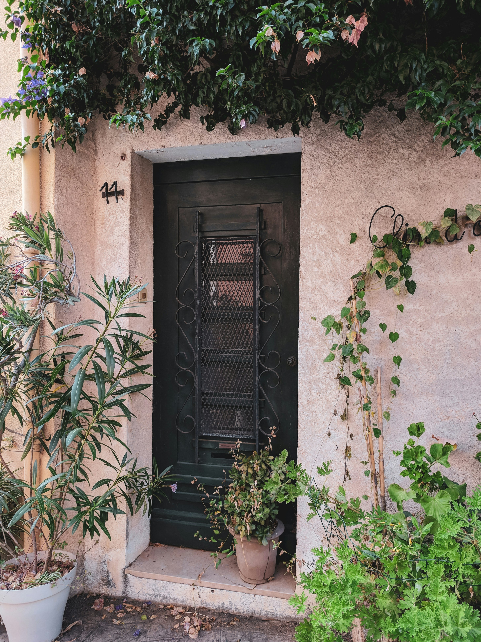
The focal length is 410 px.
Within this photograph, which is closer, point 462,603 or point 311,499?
point 462,603

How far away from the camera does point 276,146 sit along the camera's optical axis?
2.50 m

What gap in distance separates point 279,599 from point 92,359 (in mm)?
1719

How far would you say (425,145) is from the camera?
216cm

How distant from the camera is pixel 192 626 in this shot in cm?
230

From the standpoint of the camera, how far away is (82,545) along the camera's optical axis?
262 centimetres

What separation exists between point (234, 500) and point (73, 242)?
185 cm

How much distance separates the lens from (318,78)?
2088 millimetres

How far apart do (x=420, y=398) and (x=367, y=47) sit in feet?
5.59

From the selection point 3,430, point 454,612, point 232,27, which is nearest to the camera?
point 454,612

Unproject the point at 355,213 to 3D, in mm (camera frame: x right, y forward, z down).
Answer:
(633, 2248, -588)

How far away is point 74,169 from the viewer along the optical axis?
2613mm

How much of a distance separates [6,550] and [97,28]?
9.58 feet

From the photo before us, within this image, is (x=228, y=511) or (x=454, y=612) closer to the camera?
(x=454, y=612)

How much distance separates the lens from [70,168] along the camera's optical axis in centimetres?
259

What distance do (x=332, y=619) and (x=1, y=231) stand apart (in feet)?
9.00

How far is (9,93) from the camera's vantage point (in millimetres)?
2625

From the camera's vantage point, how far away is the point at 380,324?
85.0 inches

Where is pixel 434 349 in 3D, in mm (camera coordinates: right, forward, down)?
(1021, 2154, 150)

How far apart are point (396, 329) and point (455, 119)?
3.32 feet

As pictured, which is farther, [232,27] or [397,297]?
[397,297]

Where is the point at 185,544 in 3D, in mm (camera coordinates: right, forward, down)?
(-374, 2805, 1527)

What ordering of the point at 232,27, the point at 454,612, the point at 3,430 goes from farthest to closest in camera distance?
the point at 3,430, the point at 232,27, the point at 454,612
